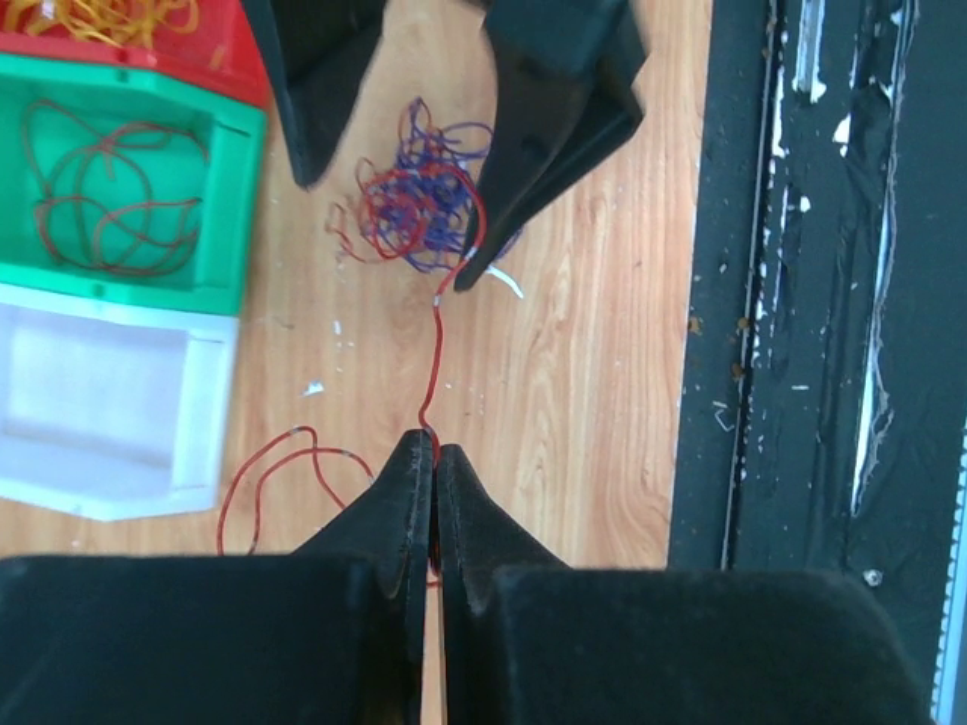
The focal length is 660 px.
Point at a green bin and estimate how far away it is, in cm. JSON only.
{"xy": [225, 212], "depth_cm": 37.5}
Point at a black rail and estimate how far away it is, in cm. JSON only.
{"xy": [813, 302], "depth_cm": 37.3}
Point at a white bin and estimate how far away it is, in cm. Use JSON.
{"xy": [209, 399], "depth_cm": 39.0}
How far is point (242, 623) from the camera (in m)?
0.033
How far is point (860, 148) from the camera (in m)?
0.363
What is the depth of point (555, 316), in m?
0.394
